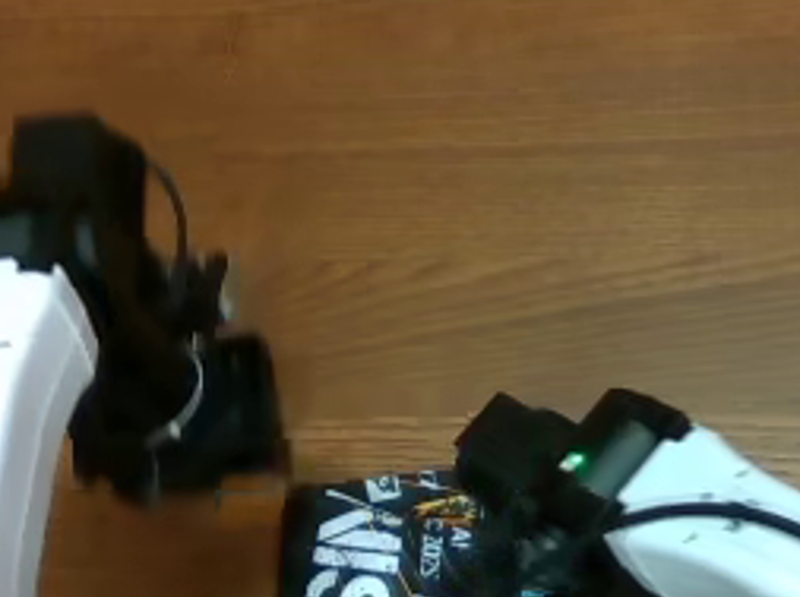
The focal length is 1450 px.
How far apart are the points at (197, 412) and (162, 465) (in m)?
0.04
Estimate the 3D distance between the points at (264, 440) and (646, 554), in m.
0.23
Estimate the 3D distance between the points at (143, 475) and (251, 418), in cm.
6.3
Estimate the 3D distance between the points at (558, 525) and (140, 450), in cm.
22.7
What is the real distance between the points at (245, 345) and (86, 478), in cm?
10.2
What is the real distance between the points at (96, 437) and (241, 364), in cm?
8.3
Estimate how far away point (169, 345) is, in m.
0.68
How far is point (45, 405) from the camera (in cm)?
52.8
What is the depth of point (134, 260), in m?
0.61
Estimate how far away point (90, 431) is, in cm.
73.2
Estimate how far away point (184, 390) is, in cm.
68.9
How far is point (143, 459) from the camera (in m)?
0.72
